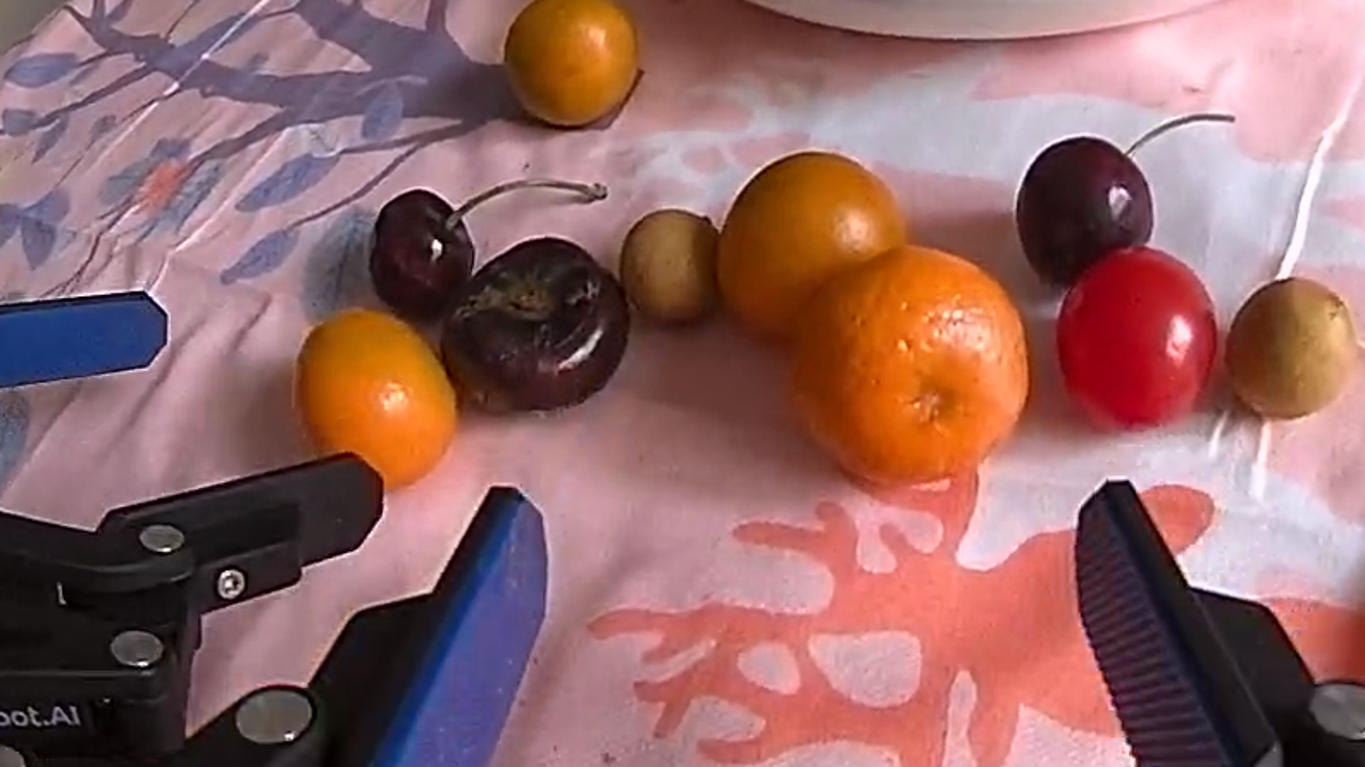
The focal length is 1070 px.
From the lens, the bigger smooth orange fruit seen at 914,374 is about 17 cm away.
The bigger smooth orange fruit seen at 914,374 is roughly 4 cm across.
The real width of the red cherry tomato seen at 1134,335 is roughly 3 cm.
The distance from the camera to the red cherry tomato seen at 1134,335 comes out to 17 cm.
